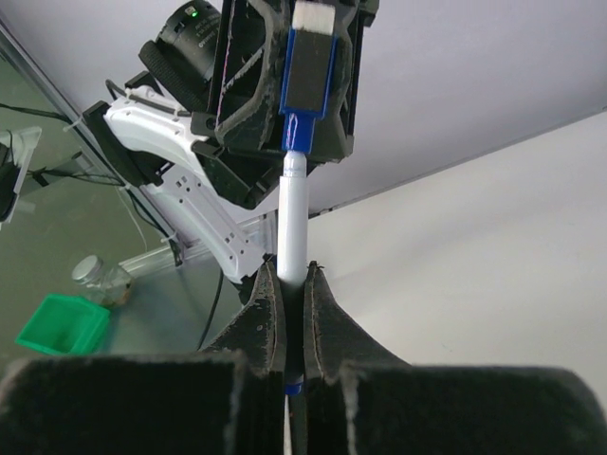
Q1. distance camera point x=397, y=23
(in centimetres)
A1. 72.2 cm.

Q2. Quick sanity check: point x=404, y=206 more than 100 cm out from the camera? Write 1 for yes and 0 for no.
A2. 0

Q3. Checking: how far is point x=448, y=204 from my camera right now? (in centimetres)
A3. 78.1 cm.

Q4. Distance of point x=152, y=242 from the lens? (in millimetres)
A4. 1039 mm.

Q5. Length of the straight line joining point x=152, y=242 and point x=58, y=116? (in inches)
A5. 15.2 in.

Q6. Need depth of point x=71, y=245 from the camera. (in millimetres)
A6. 1076 mm.

